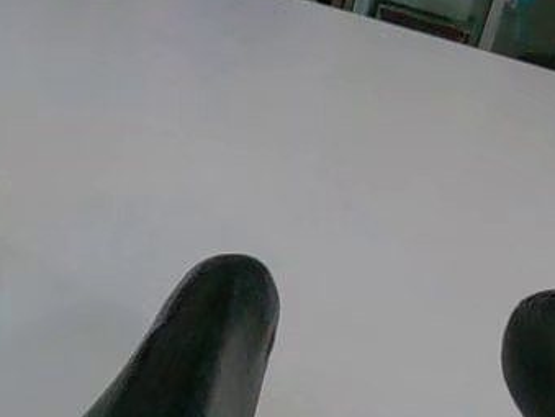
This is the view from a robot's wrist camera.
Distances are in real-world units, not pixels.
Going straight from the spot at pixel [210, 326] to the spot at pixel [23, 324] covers 5in.
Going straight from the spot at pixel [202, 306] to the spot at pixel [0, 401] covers 4in.
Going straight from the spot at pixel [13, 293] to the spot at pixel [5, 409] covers 2in.
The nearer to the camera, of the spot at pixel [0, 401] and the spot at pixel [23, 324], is the spot at pixel [0, 401].
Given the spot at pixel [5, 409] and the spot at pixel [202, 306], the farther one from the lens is the spot at pixel [5, 409].
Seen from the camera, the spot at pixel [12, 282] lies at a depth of 8in.
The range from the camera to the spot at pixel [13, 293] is 7in.
